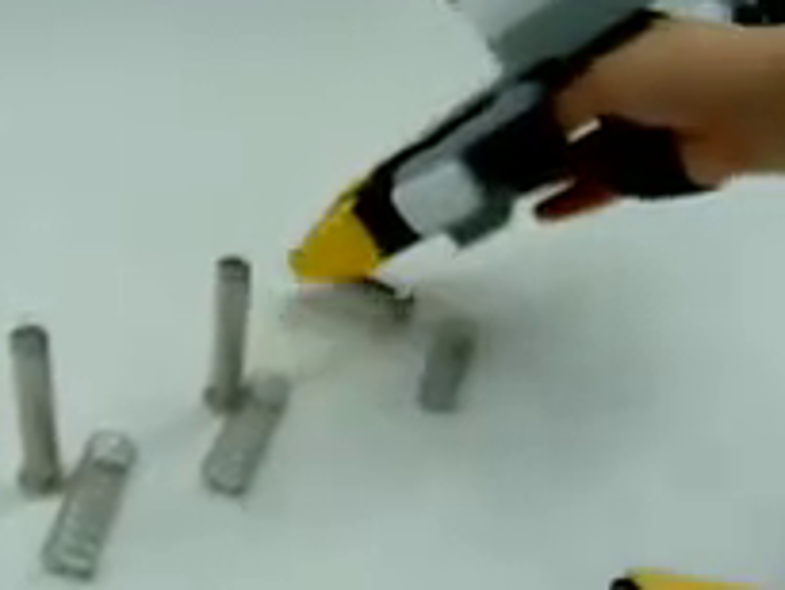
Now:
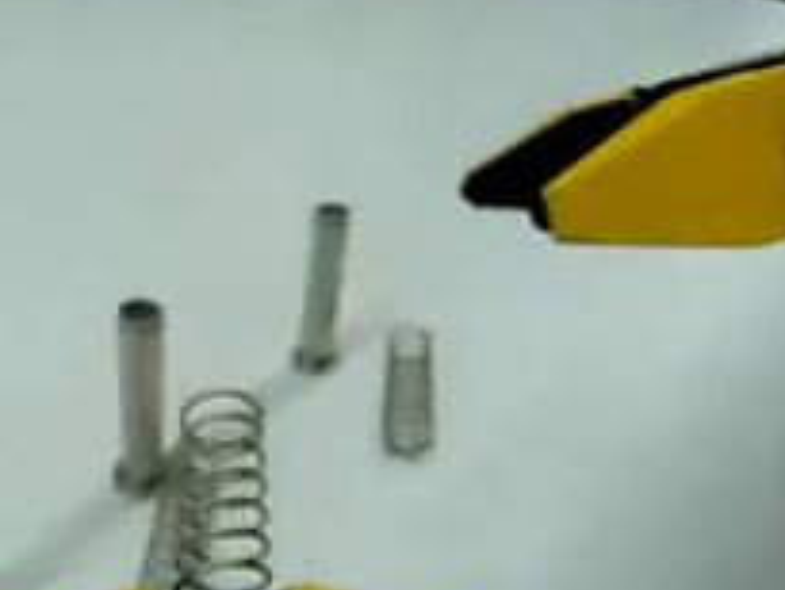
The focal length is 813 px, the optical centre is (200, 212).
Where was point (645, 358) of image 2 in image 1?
[669, 368]
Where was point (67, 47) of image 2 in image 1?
[222, 65]
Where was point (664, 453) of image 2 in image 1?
[661, 443]
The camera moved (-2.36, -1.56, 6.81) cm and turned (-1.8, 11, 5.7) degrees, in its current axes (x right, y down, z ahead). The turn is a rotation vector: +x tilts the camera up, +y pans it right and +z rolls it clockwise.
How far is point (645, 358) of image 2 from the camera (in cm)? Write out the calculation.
Match in image 1: (669, 368)
Lens distortion: too large to triangulate
Estimated depth ≈ 27.7 cm
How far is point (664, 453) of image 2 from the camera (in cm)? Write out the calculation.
Match in image 1: (661, 443)
Lens distortion: too large to triangulate
Estimated depth ≈ 22.8 cm
